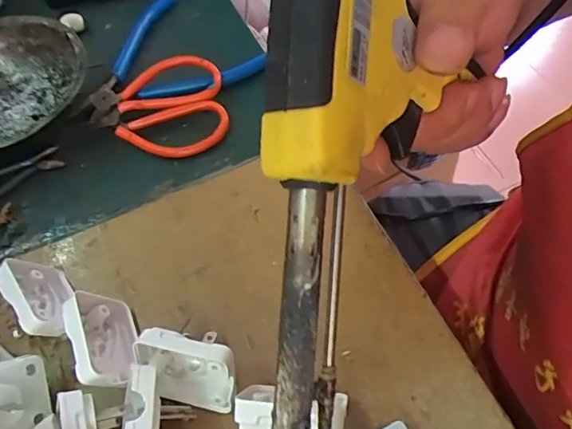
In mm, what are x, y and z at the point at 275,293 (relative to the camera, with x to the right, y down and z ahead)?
(-6, 44, 284)

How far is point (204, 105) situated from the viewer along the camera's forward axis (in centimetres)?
35.9

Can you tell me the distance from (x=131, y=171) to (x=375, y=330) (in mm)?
195

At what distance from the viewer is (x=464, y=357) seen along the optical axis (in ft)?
0.824

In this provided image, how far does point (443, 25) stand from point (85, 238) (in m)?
0.241

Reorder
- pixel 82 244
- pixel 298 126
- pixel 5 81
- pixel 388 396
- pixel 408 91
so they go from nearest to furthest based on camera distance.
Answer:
pixel 298 126, pixel 408 91, pixel 388 396, pixel 82 244, pixel 5 81

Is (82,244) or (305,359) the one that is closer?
(305,359)

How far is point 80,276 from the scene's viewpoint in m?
0.304

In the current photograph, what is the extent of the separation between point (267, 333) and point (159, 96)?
199 mm

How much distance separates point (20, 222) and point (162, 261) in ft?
0.340

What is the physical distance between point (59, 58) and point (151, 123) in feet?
0.332

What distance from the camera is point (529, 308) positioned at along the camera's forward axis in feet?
0.913

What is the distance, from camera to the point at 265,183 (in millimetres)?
323

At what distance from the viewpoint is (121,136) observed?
0.353 m

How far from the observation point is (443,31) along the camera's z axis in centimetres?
18.7

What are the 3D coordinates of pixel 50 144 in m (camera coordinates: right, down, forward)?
(-0.166, -0.049, 0.358)

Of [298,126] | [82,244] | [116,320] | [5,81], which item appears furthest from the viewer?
[5,81]

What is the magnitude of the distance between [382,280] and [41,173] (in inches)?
9.57

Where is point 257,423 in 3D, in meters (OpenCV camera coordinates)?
(-0.012, 0.089, 0.216)

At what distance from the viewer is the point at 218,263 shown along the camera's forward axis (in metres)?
0.299

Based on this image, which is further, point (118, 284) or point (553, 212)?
point (118, 284)

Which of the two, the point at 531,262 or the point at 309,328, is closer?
the point at 309,328

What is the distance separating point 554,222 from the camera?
10.49 inches
